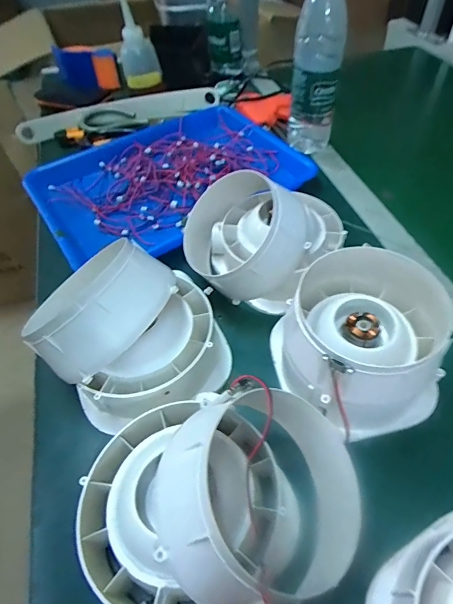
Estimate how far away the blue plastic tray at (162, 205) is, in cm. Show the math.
Edges: (62, 252), (312, 160)
Physical size ≈ 37.5 cm
Apparent size = √((312 - 62)² + (252 - 160)²) = 266 px
Focal length ≈ 370 px
Distance from the camera = focal length × physical size / apparent size = 370 × 37.5 / 266 = 52.2 cm
